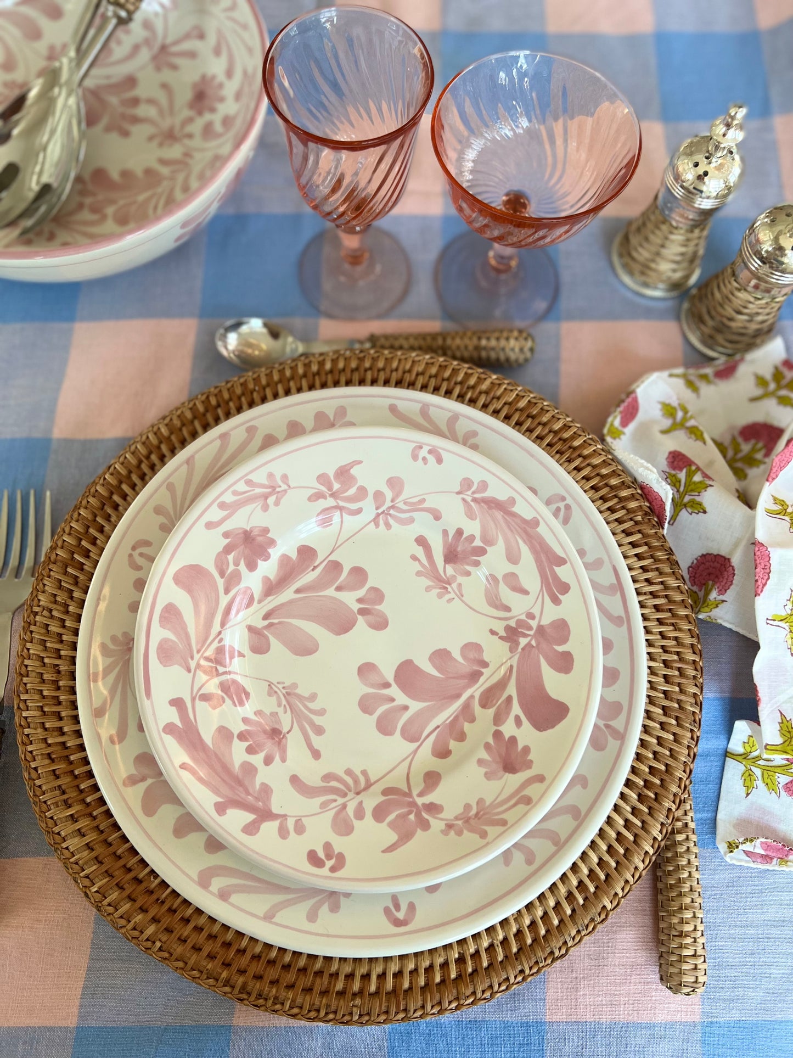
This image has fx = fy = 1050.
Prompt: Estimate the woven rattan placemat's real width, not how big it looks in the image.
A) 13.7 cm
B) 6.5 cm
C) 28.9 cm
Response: C)

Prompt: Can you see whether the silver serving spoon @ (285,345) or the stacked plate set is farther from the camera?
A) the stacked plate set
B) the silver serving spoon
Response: B)

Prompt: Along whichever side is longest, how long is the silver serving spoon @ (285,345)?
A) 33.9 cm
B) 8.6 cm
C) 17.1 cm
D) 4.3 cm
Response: C)

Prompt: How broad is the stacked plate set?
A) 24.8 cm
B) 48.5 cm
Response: A)

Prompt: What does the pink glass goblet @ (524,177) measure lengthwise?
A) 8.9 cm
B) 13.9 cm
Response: B)

